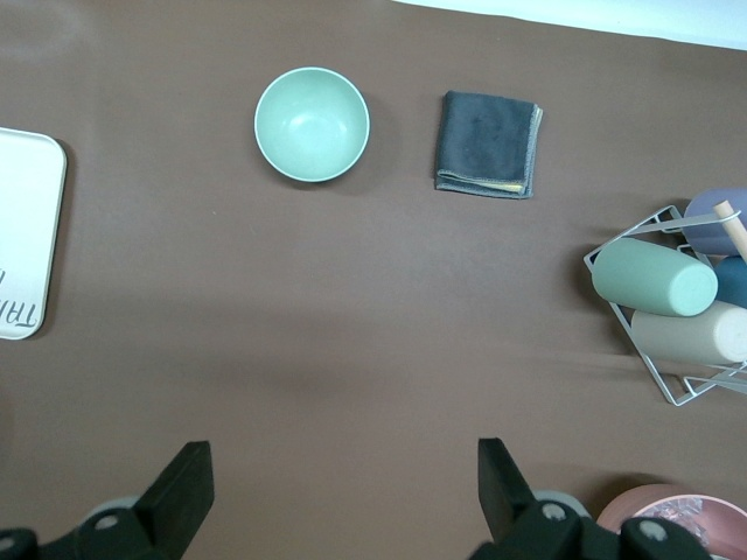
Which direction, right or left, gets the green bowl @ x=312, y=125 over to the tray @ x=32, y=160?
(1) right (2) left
2
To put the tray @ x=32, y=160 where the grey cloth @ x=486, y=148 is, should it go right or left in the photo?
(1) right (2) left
1
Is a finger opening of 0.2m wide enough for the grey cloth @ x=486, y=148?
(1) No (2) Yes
2
